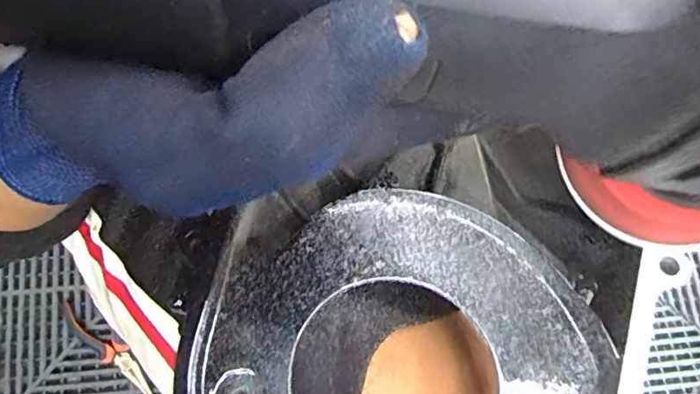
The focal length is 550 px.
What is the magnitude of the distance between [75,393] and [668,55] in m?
0.654

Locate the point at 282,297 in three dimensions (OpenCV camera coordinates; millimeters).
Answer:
(-24, 36, 190)

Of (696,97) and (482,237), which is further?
(482,237)

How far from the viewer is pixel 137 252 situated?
9.74 inches

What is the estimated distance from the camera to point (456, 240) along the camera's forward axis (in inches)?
8.07

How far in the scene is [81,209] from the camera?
0.903 feet

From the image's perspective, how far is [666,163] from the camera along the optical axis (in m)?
0.126

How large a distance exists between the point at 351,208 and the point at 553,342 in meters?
0.086

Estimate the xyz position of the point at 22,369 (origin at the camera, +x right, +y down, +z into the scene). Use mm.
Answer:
(-373, 196, 584)

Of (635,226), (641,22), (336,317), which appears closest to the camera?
(641,22)

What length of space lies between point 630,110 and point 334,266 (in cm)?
10.9

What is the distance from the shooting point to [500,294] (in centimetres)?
19.8

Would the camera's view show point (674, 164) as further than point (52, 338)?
No

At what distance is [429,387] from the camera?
0.699 feet

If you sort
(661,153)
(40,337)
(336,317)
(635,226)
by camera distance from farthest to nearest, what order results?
1. (40,337)
2. (336,317)
3. (635,226)
4. (661,153)

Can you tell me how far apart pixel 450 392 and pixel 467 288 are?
0.047m

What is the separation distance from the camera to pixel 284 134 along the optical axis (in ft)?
0.342

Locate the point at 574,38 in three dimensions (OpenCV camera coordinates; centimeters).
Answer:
(4.1, -2.8, 10.6)

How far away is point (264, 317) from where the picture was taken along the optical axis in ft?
0.611

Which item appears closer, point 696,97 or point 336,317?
point 696,97

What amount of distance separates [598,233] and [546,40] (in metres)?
0.136

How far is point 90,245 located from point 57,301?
0.405 meters

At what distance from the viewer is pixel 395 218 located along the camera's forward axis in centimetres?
20.6
